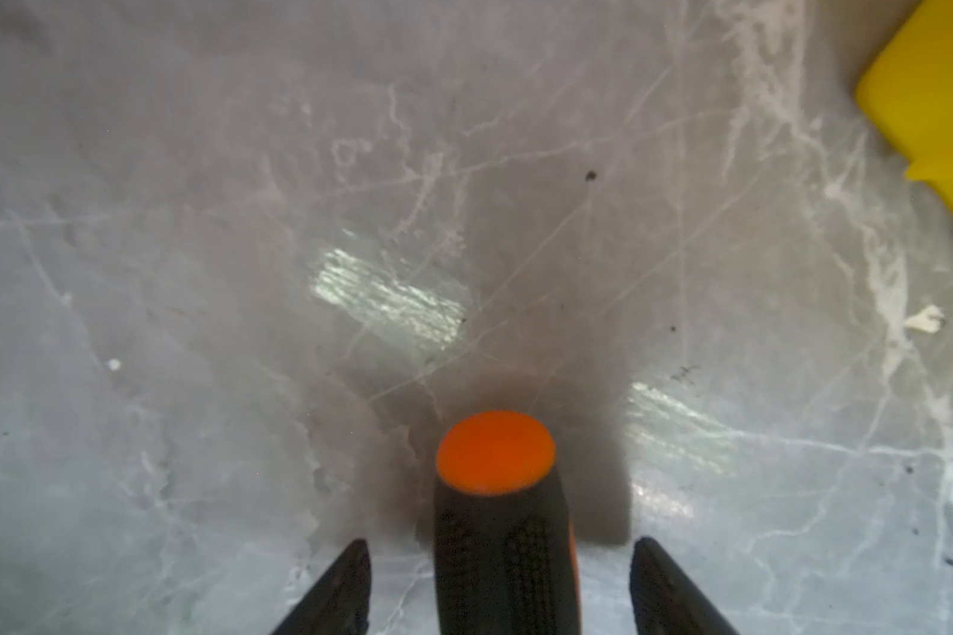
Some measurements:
the orange end cap broader than 3 centimetres
Return a boolean. False
What would a ruler say the orange end cap is, lengthwise? Roughly is fine. 2 centimetres.
What's the depth to the orange end cap? Roughly is fine. 7 centimetres.
